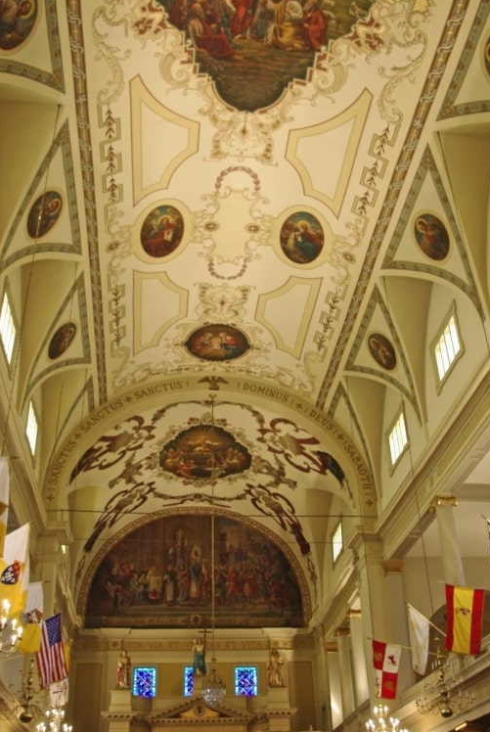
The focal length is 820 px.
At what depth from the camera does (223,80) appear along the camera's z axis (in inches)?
620

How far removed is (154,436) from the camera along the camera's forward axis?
2717 cm

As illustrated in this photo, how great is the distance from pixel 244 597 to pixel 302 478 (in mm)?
7556

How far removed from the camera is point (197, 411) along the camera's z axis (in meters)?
26.3

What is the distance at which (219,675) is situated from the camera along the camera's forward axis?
103ft

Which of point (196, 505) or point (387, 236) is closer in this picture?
point (387, 236)

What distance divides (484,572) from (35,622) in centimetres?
1515

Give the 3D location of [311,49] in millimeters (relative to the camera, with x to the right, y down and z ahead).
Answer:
(1203, -5679, 15131)

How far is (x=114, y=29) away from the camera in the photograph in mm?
14413

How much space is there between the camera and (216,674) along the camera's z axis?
2914 cm

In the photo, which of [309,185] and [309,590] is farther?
[309,590]

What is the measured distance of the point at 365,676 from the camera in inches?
980

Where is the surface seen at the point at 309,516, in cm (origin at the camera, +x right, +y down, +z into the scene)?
(209, 486, 2639)

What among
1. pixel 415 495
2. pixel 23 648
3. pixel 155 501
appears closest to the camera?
pixel 23 648

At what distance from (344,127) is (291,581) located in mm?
21418

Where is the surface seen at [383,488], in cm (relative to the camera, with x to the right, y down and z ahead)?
(399, 353, 2344)

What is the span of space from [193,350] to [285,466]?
658 centimetres

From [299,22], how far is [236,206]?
478cm

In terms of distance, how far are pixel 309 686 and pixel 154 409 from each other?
45.6ft

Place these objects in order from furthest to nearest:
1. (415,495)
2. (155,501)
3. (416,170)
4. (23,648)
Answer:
1. (155,501)
2. (415,495)
3. (416,170)
4. (23,648)

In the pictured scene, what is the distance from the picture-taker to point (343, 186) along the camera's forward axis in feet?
57.9

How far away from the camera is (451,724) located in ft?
57.5

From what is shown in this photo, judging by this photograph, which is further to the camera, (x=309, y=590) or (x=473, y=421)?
(x=309, y=590)
